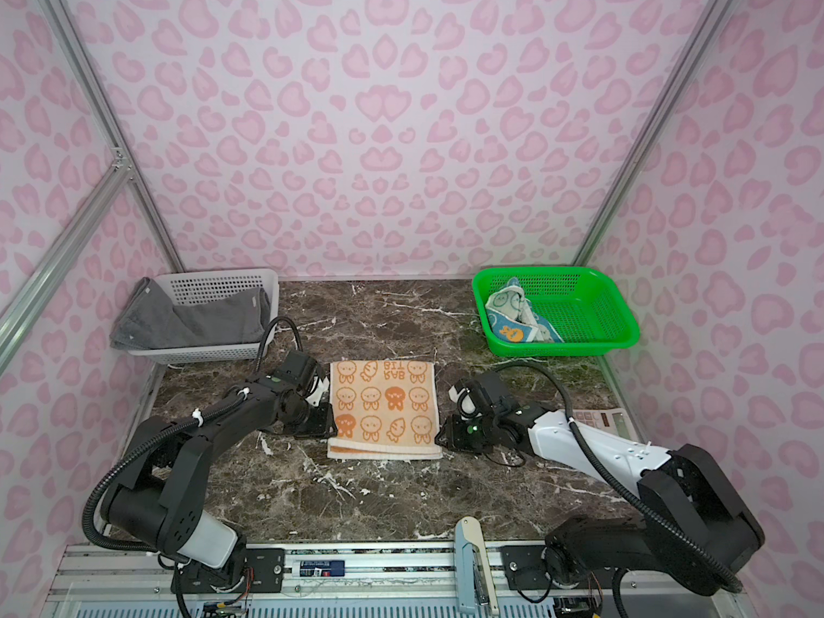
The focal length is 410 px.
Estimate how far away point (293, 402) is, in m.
0.70
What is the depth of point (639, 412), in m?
1.00
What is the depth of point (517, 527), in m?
0.80
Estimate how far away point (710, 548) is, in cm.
42.2
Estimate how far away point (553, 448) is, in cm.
58.8
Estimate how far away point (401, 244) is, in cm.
117.6
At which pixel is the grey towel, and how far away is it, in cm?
(146, 320), 97.7 cm
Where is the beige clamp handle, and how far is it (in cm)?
(468, 534), 75.6 cm
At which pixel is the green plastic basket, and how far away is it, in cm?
(591, 316), 112.3 cm
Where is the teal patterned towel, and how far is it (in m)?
(512, 318), 1.062 m
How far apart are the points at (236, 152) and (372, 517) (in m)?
0.86
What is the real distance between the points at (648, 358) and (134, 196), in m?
1.30
